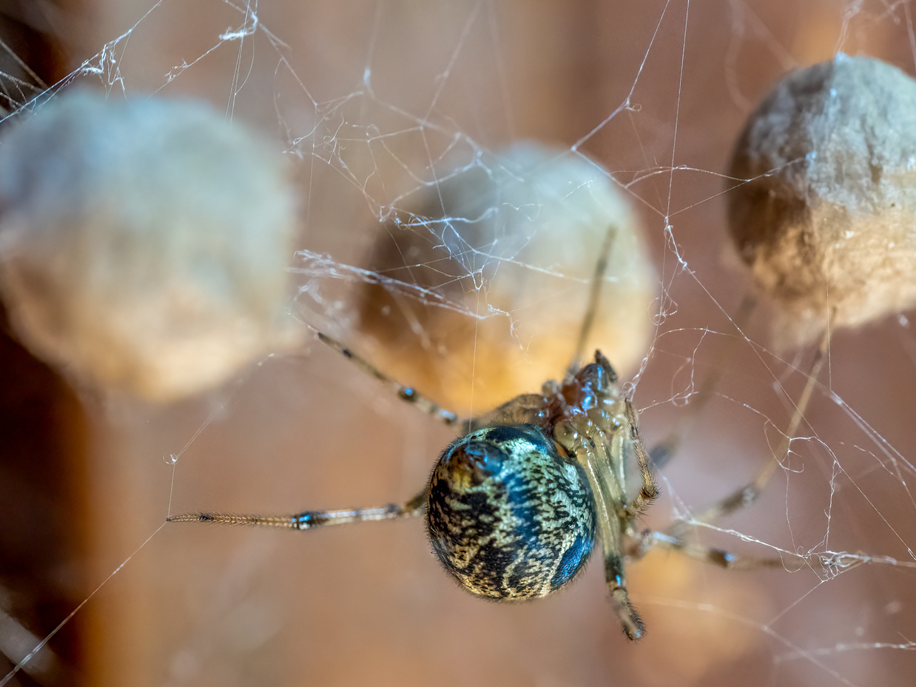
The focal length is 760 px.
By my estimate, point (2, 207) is 2cm from the camera.
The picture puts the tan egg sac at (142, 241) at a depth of 2cm.
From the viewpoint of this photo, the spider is 2cm away.
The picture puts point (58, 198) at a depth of 2cm.
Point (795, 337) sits 2cm from the camera.
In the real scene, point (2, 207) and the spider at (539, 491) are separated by 2cm, point to point.
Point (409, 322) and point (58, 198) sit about 1cm from each other.
